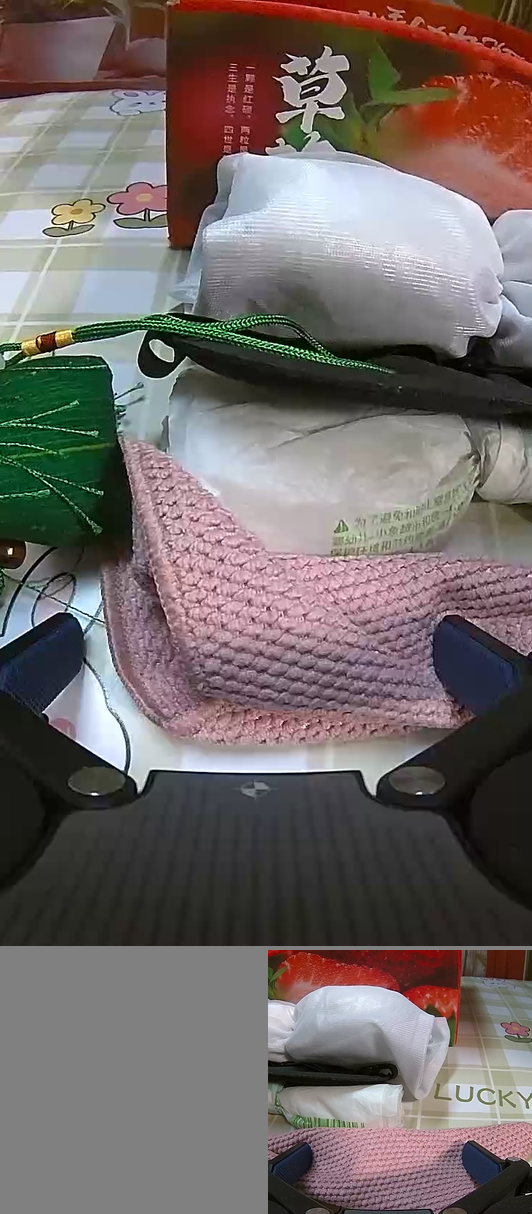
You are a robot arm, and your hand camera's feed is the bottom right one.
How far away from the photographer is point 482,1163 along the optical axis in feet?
0.343

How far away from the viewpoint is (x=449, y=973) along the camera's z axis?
22.4 cm

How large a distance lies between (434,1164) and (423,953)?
198 millimetres

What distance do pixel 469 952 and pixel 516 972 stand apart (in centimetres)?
14.8

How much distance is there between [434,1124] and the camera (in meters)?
0.201

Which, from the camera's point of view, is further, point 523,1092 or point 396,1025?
point 523,1092

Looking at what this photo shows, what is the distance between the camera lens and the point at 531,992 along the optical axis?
43.6 cm

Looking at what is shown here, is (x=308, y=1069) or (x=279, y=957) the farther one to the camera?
(x=279, y=957)

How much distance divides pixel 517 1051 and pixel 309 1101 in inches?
9.77

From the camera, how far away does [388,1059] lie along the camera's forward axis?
0.614ft

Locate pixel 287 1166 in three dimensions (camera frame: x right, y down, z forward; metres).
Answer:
(-0.052, 0.039, 0.094)

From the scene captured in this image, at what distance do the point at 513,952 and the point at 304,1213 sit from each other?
0.714m

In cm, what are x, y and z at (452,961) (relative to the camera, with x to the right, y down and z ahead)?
(5.5, -12.5, 21.4)

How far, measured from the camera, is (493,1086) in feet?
0.750

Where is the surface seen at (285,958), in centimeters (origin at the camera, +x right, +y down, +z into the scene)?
(-14.1, -15.7, 23.7)

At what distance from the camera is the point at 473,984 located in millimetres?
471

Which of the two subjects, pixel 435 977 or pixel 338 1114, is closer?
pixel 338 1114

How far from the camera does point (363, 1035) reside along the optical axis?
0.590ft

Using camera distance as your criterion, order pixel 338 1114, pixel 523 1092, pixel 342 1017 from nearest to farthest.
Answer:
pixel 338 1114
pixel 342 1017
pixel 523 1092

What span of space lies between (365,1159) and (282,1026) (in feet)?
0.553

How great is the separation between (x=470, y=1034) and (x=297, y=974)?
0.793 ft

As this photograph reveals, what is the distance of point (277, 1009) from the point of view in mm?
234

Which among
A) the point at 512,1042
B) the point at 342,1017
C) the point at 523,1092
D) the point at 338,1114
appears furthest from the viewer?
the point at 512,1042
